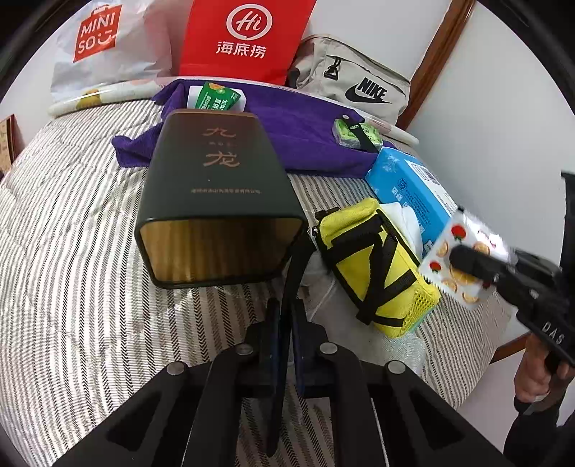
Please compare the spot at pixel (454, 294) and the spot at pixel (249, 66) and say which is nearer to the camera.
The spot at pixel (454, 294)
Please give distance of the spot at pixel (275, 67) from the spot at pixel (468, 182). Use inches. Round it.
24 inches
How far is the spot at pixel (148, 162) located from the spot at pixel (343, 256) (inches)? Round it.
7 inches
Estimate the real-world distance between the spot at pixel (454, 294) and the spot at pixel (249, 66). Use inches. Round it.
19 inches
